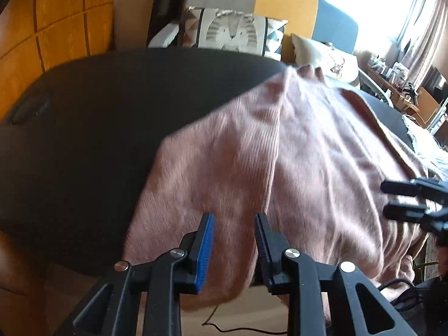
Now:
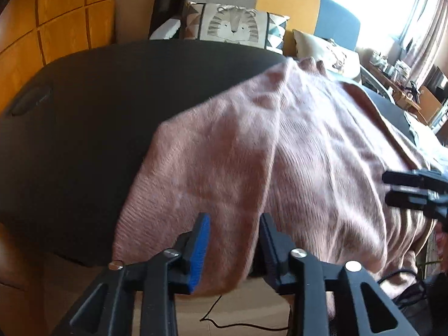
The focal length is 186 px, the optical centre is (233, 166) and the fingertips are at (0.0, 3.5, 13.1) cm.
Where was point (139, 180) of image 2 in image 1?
[144, 196]
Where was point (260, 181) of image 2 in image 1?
[260, 197]
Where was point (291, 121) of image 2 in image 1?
[290, 133]
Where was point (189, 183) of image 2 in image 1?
[193, 199]
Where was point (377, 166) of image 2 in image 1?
[375, 175]
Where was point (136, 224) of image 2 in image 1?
[144, 240]
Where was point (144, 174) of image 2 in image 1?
[150, 190]
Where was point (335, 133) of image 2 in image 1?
[333, 144]
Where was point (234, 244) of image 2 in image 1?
[237, 257]
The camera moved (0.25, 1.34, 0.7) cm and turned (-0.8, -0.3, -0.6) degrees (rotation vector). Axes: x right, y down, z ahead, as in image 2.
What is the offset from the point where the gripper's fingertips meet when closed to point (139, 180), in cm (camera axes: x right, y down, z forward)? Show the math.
Same point in image 1: (144, 196)
Lens distortion: too large to triangulate
Depth by eye ≈ 15.9 cm
Right of the camera ≈ -8.9 cm
Down from the camera ≈ 1.3 cm
Offset = (right, down, depth) - fingertips = (-8.9, 1.3, 15.9) - (0.0, 3.5, 13.1) = (-8.9, -2.2, 2.8) cm
Would the fingertips close on that exact spot? no
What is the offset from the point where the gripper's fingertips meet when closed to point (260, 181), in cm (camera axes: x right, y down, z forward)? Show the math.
Same point in image 1: (260, 197)
Lens distortion: small
Corrected for the turn = (260, 197) rotated by (0.8, 0.3, 0.6) degrees = (261, 195)
Disparity in y = 195 - 181 = 14 px
Pixels from centre = 195 - 166 = 29 px
Depth = (focal length × move down - pixels from centre × move ahead) / disparity = (186 × 1.34 - 29 × 0.7) / 14 = (249.24 - 20.3) / 14 = 228.94 / 14 = 16.4 cm
Right of the camera = (x - centre x) × depth / focal length = (260 - 233) × 16.4 / 186 = 2.4 cm
Down from the camera = (y - centre y) × depth / focal length = (181 - 166) × 16.4 / 186 = 1.3 cm
Offset = (right, down, depth) - fingertips = (2.4, 1.3, 16.4) - (0.0, 3.5, 13.1) = (2.4, -2.2, 3.3) cm
Would the fingertips close on that exact spot? no
